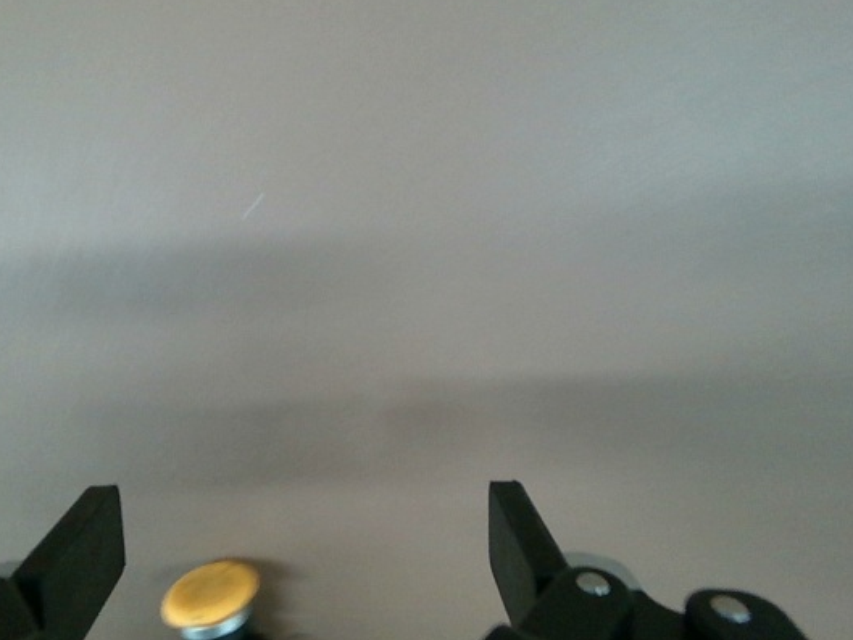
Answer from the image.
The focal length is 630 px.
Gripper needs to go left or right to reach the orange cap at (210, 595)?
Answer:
left
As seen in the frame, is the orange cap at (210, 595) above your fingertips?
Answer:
no
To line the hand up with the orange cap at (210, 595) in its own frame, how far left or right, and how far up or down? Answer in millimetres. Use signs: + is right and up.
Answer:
[-48, -95]
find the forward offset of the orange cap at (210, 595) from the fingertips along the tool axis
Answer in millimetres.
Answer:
95
